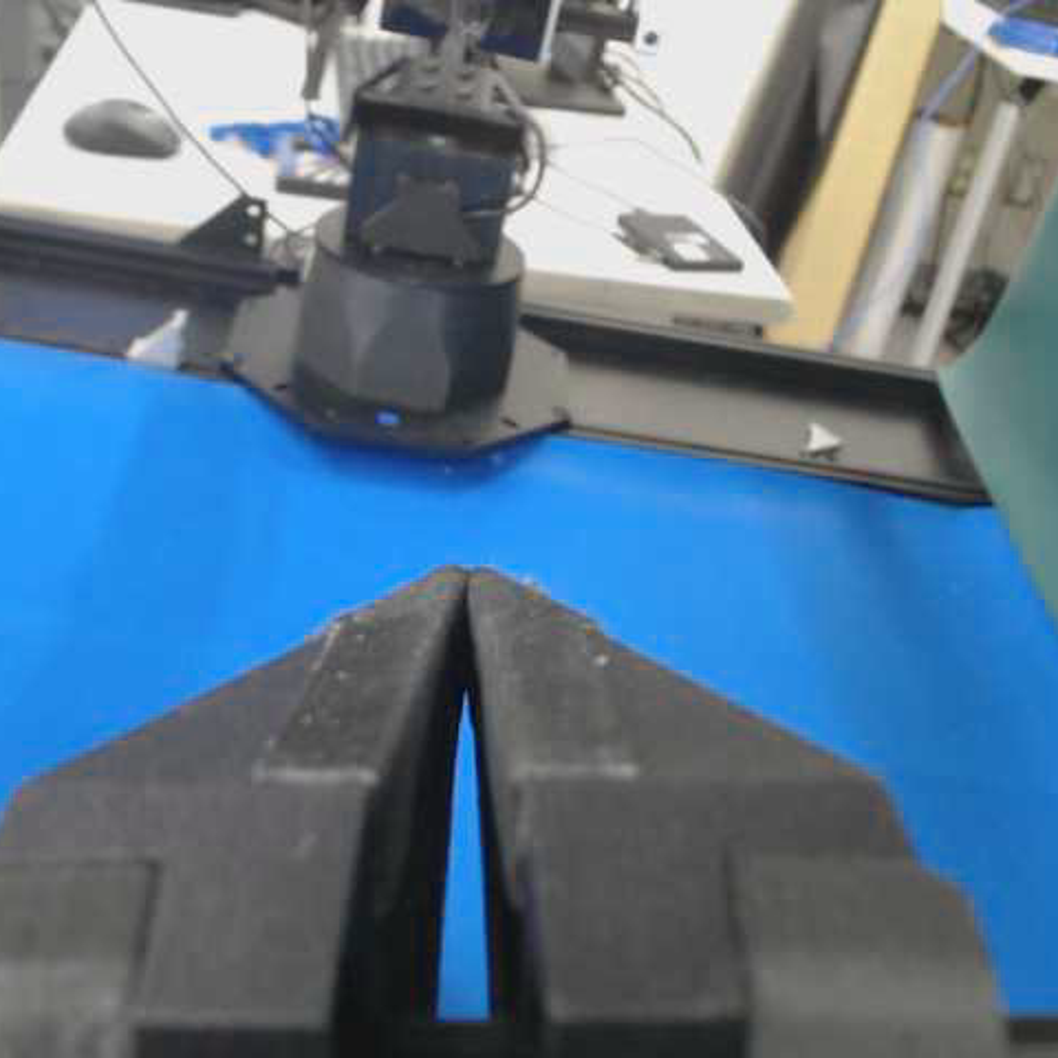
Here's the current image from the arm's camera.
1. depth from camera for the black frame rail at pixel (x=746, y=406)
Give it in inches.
32.0 inches from the camera.
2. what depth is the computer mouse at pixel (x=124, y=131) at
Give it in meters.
The computer mouse at pixel (x=124, y=131) sits about 1.065 meters away.
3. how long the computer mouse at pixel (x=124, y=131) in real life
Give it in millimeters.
It's 80 millimeters long.
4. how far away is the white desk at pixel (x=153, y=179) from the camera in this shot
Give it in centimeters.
Somewhere near 103.1 centimeters.
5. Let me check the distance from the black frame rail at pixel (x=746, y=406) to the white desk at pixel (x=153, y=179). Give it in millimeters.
It comes to 479 millimeters.
